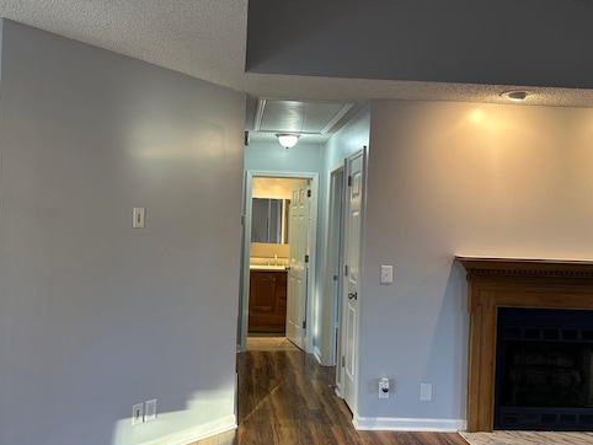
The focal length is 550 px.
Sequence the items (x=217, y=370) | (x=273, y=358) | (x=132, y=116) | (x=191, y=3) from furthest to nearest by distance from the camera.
(x=273, y=358)
(x=217, y=370)
(x=132, y=116)
(x=191, y=3)

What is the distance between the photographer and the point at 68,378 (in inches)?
110

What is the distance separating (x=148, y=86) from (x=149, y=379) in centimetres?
172

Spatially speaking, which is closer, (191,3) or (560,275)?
(191,3)

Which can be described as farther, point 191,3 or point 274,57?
point 274,57

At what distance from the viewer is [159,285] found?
323cm

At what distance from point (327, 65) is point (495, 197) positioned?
1.53 meters

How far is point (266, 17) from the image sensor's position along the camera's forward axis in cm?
325

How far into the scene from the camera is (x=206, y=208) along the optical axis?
3509 mm

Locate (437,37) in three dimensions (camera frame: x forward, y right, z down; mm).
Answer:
(3412, 861, -1136)

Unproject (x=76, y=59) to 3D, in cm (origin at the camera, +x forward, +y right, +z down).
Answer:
(279, -114, -85)

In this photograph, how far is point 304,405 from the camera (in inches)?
167

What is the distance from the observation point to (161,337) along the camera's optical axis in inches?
128

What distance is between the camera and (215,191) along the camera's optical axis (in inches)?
140

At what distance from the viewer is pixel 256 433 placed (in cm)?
360

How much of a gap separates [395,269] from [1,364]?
2.49 m

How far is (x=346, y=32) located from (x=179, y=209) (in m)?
1.48

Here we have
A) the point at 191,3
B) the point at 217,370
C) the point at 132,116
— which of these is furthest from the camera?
the point at 217,370

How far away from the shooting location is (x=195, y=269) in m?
3.45

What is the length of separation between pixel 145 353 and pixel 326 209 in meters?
2.98

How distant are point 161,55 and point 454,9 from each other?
1.82 meters

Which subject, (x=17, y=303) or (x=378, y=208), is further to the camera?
(x=378, y=208)

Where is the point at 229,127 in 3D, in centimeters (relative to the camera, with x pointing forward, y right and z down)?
(366, -45, -64)
